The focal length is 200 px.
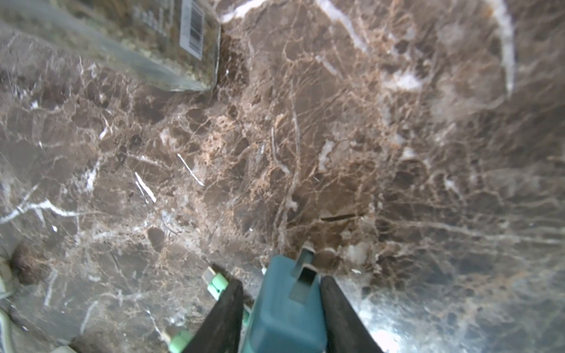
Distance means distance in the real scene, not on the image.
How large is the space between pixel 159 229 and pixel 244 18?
141 millimetres

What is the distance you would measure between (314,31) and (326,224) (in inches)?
3.71

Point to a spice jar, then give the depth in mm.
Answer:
(122, 40), 71 mm

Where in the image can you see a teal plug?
(284, 308)

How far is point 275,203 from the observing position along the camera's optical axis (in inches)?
4.46

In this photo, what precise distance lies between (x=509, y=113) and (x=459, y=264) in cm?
6.3

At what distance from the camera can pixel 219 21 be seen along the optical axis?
4.65 inches

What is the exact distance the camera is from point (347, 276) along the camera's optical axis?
10.3cm

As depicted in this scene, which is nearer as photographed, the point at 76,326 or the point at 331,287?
the point at 331,287

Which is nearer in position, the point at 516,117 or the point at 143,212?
the point at 516,117

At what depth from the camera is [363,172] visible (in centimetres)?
9.9

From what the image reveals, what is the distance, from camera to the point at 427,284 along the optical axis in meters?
0.09

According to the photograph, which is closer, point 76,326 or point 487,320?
point 487,320

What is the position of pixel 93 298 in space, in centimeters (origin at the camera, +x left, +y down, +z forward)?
(16.1, 9.9, 16.8)

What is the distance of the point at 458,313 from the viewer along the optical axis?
0.09 m

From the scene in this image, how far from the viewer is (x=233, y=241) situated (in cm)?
12.3

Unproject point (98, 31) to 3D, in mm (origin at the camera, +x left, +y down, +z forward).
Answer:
(61, -44, 65)

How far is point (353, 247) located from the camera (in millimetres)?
102

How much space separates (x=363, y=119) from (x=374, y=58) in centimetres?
2.7
